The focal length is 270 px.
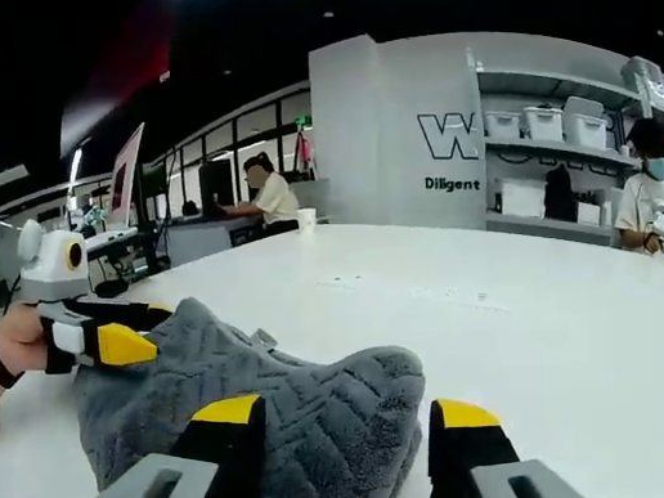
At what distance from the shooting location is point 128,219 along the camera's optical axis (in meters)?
0.464

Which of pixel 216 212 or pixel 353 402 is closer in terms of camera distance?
pixel 353 402

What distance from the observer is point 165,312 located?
0.783 feet

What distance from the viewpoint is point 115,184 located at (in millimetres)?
593

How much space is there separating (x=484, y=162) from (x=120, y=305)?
1982 millimetres

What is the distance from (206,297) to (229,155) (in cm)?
462.5

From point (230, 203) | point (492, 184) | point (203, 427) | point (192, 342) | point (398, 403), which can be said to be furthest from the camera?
point (230, 203)

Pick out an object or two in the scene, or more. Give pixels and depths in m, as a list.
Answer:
- monitor (125, 182): 0.503 m
- towel (299, 407): 0.113 m

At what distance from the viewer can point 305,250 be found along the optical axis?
2.281 feet

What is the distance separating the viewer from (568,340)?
195 mm

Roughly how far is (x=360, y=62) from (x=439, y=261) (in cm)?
261.3

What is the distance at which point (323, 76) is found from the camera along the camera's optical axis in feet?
8.129

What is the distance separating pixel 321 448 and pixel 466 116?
106.41 inches

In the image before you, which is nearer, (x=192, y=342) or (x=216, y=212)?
(x=192, y=342)

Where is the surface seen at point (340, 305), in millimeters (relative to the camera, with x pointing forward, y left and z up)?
(347, -11, -73)

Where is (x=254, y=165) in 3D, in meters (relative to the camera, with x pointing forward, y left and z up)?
(2.130, 0.643, 0.705)

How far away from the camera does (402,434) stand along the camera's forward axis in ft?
0.289

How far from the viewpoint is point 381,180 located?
252.5 cm
